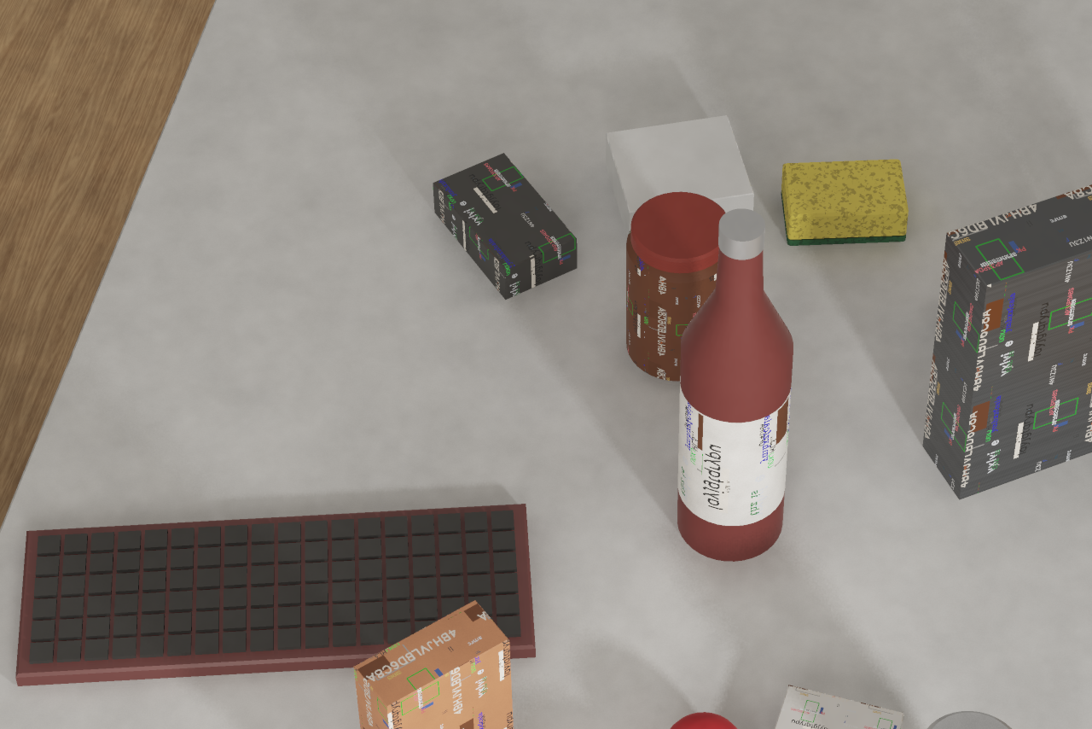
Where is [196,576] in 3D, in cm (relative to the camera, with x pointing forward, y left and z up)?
(215.2, 24.6, -14.9)

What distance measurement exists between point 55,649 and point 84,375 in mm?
268

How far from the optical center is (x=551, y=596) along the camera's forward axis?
2153mm

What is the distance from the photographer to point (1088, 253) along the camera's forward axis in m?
2.059

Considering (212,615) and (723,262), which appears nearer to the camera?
(723,262)

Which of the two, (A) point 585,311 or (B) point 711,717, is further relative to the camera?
(A) point 585,311

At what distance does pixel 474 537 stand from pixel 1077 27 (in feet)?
2.427

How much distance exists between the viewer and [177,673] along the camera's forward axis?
6.906 ft

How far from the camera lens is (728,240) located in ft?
6.451

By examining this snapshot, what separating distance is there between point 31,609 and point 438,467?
1.029 ft

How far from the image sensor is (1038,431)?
7.166 feet

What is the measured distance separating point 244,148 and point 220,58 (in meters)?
0.111

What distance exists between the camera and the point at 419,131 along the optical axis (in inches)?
97.41

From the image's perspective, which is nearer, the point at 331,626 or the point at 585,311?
the point at 331,626

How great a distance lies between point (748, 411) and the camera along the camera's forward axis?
2052 mm

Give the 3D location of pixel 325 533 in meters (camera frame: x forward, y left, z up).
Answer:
(2.172, 0.157, -0.120)

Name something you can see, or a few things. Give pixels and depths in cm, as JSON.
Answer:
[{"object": "keyboard", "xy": [264, 591], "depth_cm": 213.8}, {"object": "box", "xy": [505, 225], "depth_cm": 235.2}]

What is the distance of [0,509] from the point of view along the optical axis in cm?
344.5
